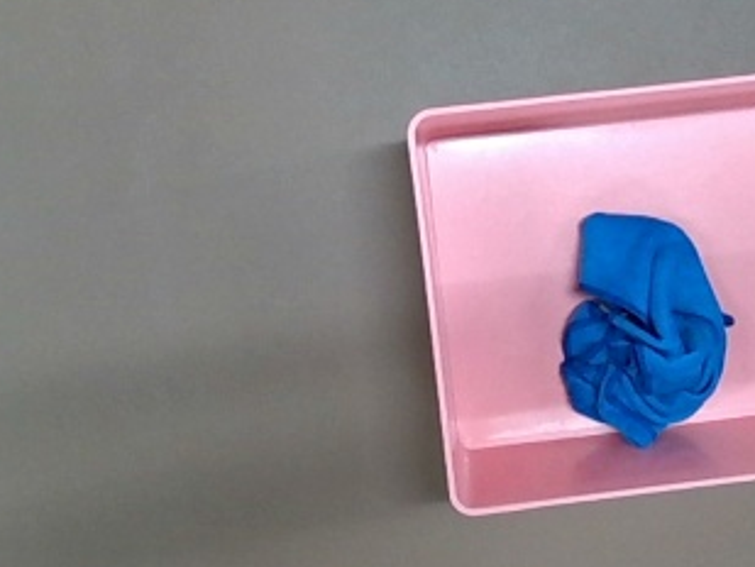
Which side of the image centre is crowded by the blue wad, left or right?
Right
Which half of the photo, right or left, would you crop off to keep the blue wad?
Left
